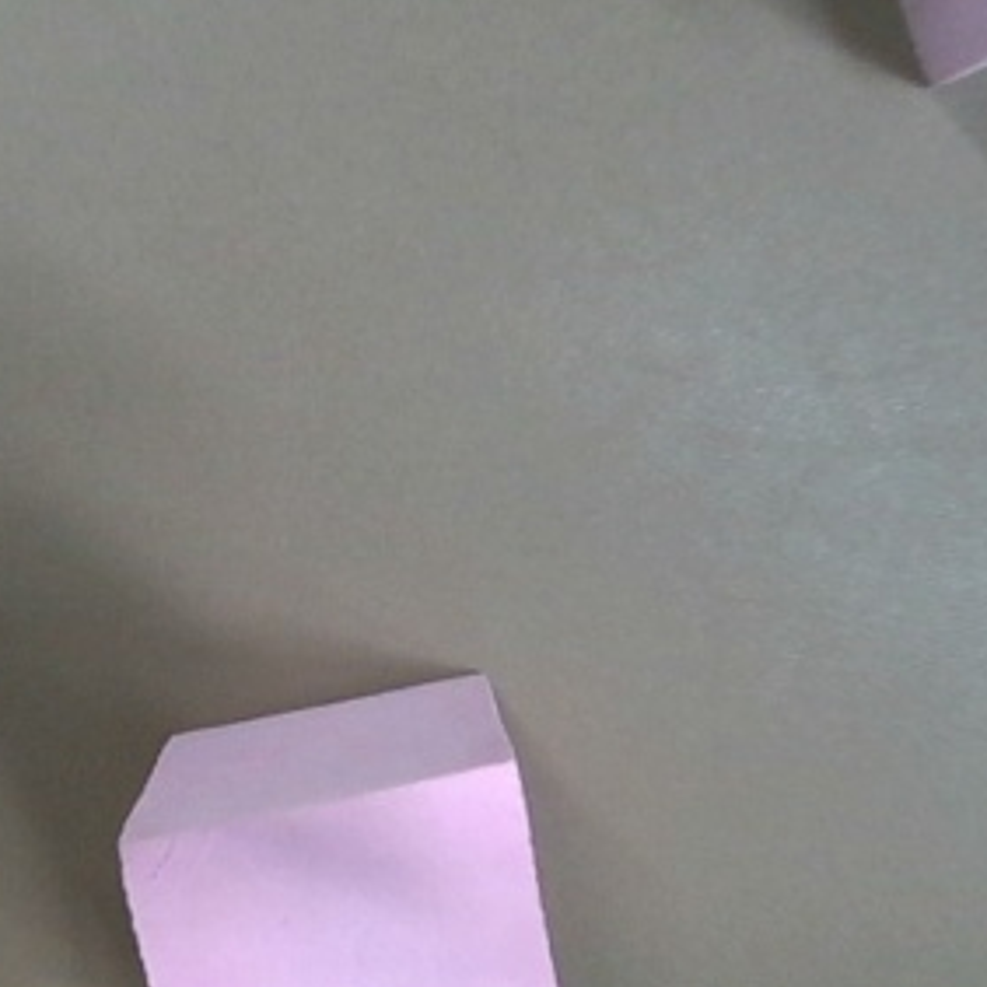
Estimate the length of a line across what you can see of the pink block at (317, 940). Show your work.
Real size ≈ 6.0 cm
Opposite edges: (147, 975), (538, 896)
Size in the image = √((538 − 147)² + (975 − 896)²) = 399 px
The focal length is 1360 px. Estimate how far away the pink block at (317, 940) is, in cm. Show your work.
Depth = focal length × real size / size in the image = 1360 × 6.0 / 399 = 20.5 cm
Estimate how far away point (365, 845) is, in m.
0.201
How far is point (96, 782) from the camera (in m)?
0.257
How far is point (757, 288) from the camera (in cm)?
25.0
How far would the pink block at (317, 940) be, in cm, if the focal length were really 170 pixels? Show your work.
Depth = focal length × real size / size in the image = 170 × 6.0 / 399 = 2.6 cm
